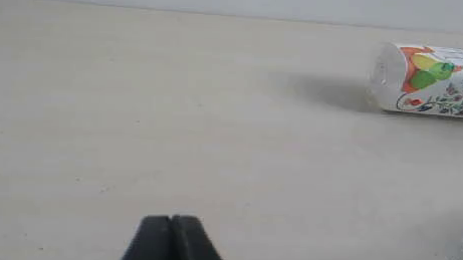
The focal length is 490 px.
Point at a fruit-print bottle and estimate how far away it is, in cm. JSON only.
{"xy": [438, 82], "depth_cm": 49.9}
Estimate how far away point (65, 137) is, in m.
0.432
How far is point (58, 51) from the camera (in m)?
0.559
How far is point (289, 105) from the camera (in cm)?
51.4
